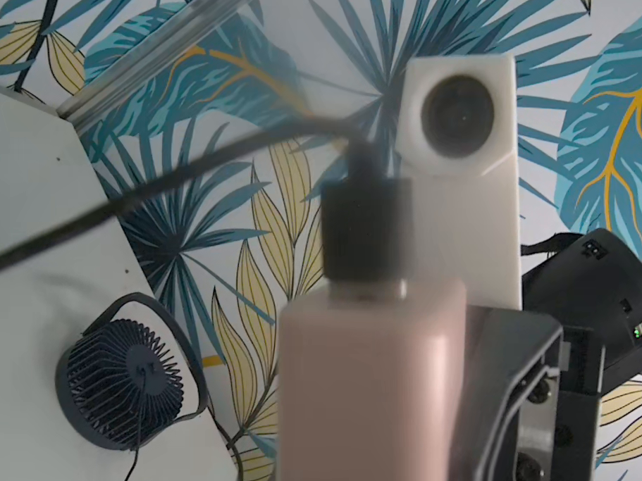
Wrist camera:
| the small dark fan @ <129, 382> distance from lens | 51 cm. |
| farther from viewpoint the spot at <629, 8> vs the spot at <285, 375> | The spot at <629, 8>. |
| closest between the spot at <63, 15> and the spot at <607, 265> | The spot at <607, 265>. |
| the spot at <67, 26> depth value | 71 cm. |
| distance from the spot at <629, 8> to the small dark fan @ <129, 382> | 76 cm. |
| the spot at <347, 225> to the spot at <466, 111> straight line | 9 cm. |
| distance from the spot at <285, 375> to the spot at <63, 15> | 77 cm. |
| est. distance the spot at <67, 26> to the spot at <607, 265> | 75 cm. |
